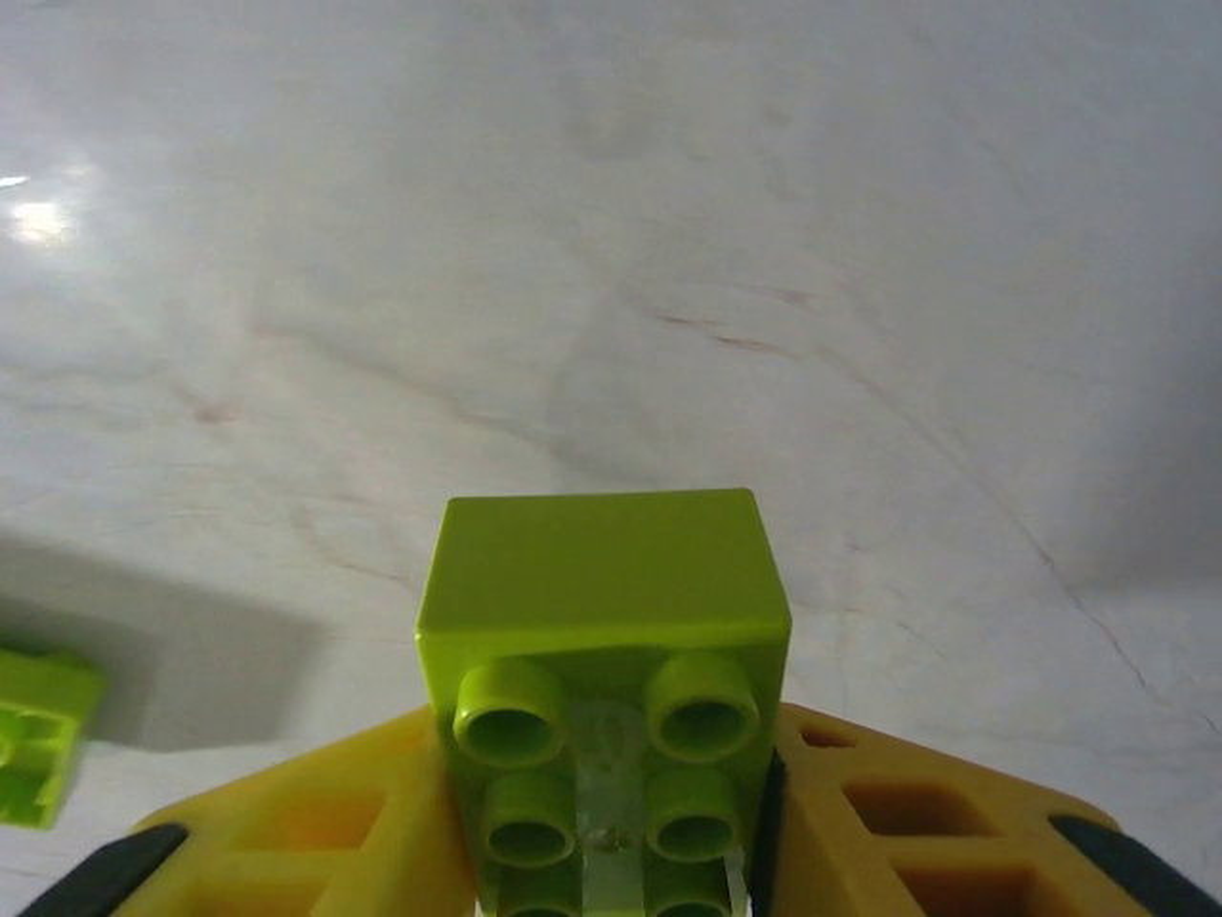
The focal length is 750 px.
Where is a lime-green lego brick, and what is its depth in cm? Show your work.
Location: (583, 593)
Endpoints: (435, 715), (788, 630)
Apparent size = √((788 - 435)² + (715 - 630)²) = 363 px
Actual size ≈ 3.2 cm
Distance from the camera = focal length · actual size / apparent size = 750 · 3.2 / 363 = 6.6 cm
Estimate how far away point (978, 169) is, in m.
0.103
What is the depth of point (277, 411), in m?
0.111
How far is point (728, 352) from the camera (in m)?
0.114
